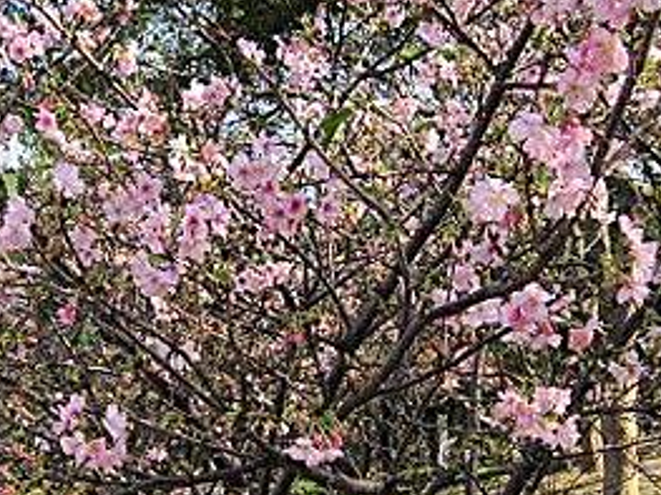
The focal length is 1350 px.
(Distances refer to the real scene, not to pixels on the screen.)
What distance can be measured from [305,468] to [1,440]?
70cm

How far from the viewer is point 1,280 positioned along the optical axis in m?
3.04

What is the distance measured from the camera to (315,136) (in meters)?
2.88

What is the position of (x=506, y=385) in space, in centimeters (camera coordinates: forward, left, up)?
(340, -44, -35)

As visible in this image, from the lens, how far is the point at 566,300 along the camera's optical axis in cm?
284

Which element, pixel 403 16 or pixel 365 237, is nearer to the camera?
pixel 403 16

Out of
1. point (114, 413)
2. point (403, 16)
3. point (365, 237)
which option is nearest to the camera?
point (114, 413)

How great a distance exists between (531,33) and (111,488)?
118 centimetres

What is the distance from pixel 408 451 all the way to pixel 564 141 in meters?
1.59

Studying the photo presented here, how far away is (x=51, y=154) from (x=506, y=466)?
1.26m

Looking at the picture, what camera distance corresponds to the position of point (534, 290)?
250cm

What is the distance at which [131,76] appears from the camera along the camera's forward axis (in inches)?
155

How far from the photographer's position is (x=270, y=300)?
355cm

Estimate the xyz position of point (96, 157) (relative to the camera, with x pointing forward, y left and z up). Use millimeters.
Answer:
(2970, 517, 200)

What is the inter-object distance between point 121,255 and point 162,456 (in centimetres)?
50

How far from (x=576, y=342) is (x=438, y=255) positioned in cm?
35

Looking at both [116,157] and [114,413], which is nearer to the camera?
[114,413]

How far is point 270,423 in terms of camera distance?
2.70m

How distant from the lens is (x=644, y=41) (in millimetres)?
2420

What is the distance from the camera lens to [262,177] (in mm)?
2904

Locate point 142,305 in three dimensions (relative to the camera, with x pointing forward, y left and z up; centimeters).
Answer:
(321, 45, -14)

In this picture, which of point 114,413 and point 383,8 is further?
point 383,8

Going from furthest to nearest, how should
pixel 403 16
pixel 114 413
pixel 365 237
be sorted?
pixel 365 237 > pixel 403 16 > pixel 114 413
